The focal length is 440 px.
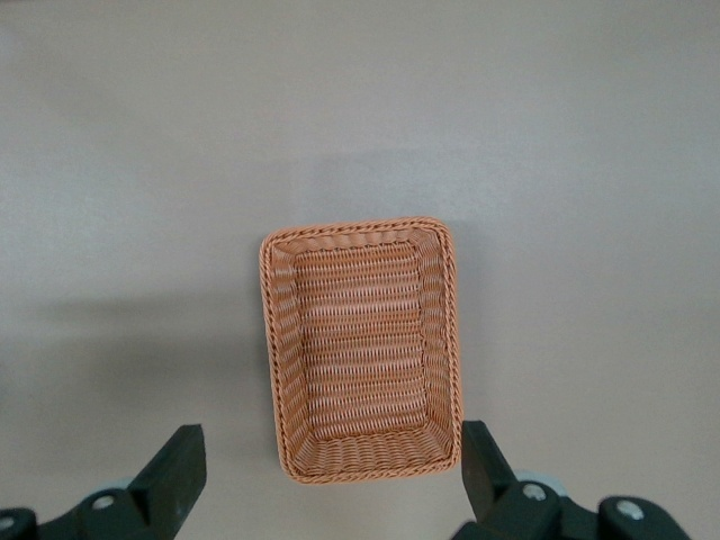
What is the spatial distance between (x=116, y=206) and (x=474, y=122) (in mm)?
505

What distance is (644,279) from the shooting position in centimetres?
61.2

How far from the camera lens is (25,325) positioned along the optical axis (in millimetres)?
610

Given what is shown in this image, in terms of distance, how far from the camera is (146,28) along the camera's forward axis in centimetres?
57.4

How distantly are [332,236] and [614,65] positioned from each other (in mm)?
448

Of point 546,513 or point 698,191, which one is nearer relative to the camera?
point 546,513

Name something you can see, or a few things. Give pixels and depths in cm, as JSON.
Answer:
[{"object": "basket", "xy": [360, 227], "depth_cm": 54.6}]

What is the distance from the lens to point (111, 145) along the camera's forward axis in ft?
1.93

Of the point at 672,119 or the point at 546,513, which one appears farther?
the point at 672,119

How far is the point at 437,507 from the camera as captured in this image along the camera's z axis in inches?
25.25

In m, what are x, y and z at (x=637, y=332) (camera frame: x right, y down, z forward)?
(0.394, 0.087, 0.619)

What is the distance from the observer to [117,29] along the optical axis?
574mm

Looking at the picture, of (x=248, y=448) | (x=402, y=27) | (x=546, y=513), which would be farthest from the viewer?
(x=248, y=448)

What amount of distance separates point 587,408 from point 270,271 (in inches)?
19.44

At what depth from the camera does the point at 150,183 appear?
59.4 cm

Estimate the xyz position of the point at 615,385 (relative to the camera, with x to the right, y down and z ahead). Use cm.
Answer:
(36.7, 16.5, 62.7)

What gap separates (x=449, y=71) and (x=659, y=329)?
47.0 cm

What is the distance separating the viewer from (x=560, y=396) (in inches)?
24.71
